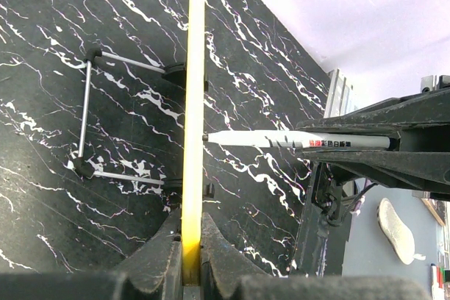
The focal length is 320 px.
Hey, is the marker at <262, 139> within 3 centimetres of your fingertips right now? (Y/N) N.
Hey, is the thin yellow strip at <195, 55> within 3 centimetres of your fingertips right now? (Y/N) N.
